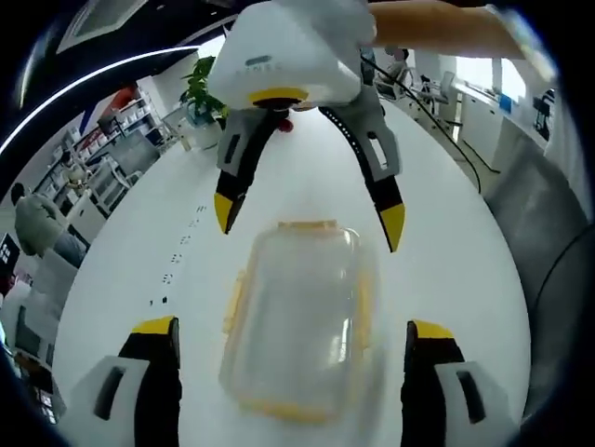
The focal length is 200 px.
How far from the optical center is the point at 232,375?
173 millimetres

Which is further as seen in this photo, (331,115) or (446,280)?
(446,280)

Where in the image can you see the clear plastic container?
(302, 317)

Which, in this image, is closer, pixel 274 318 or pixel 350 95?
pixel 350 95

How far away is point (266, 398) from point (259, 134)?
25.3 cm

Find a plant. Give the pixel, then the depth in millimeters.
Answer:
(200,98), 454 millimeters

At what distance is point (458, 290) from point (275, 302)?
0.790 ft

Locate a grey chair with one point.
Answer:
(548, 242)

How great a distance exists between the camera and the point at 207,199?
410 mm

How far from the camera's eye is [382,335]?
0.579 feet

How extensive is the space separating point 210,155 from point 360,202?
1.757 feet

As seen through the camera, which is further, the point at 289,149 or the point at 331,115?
the point at 289,149

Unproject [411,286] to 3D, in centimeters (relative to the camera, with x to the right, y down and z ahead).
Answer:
(14.3, 6.8, 20.4)

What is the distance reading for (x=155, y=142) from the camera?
4.037m

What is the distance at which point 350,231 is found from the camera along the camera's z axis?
0.278 meters

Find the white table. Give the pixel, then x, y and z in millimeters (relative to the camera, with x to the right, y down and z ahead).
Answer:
(139, 270), at (-325, 83, 312)

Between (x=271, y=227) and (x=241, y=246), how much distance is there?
56mm

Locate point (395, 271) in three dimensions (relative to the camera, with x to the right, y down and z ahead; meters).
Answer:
(0.127, 0.051, 0.222)

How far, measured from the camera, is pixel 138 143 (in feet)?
4.916

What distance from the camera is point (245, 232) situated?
12.49 inches

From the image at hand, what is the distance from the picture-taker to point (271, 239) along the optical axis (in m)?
0.297
